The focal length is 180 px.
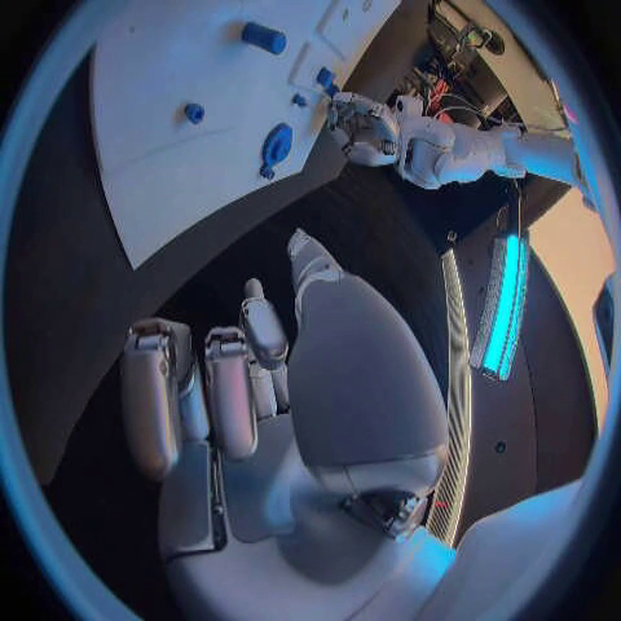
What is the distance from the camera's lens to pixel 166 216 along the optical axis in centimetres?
15.4

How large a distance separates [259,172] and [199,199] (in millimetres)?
120

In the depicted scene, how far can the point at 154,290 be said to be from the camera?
213mm

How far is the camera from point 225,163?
7.19 inches

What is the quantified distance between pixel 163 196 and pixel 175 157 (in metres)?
0.038

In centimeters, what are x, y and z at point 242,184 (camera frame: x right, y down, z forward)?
(-10.4, -16.5, 24.8)

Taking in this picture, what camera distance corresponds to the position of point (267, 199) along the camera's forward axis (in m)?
0.366

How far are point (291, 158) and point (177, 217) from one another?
249 mm

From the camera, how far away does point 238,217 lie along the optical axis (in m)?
0.317

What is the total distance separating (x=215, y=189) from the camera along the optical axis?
20.2 centimetres

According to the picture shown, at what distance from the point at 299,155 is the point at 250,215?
0.153 meters

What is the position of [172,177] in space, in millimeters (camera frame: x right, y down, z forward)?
(-138, -109, 129)

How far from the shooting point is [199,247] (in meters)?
0.266

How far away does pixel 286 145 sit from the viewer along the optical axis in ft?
0.769

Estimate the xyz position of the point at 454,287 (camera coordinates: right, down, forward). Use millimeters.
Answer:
(1792, -210, 1639)

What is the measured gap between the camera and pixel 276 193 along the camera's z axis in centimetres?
37.9

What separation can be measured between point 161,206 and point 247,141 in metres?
0.130
